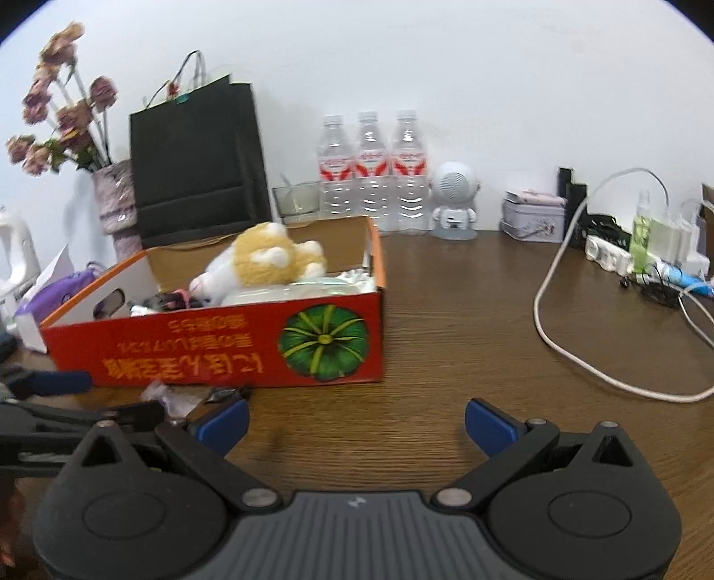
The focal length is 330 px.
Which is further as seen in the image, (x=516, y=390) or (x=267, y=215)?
(x=267, y=215)

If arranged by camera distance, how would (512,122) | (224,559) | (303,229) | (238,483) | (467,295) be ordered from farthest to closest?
(512,122) > (303,229) > (467,295) > (238,483) > (224,559)

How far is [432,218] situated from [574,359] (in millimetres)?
411

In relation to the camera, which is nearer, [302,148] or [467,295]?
[467,295]

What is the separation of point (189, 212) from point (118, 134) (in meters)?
0.377

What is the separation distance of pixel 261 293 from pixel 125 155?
671mm

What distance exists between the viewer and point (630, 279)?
1.125 ft

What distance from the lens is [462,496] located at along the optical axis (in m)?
0.057

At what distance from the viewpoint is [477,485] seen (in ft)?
0.197

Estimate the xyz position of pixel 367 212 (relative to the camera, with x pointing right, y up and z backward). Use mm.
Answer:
(17, 193, -567)

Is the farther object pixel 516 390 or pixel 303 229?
pixel 303 229

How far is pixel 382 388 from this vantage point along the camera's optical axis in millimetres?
228

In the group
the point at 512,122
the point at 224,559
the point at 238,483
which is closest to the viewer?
the point at 224,559

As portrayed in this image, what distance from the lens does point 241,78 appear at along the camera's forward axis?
0.491 meters

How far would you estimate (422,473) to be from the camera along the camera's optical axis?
0.537ft

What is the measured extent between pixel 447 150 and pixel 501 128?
116 mm

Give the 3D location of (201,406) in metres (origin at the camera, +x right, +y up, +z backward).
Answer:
(-0.115, -0.062, -0.220)

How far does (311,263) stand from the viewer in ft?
1.050

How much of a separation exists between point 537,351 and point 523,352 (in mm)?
14

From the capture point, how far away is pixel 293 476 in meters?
0.167

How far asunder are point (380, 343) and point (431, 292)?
6.59 inches

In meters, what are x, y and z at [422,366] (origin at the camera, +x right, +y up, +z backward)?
(0.048, -0.035, -0.247)

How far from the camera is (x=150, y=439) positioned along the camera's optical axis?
77 millimetres
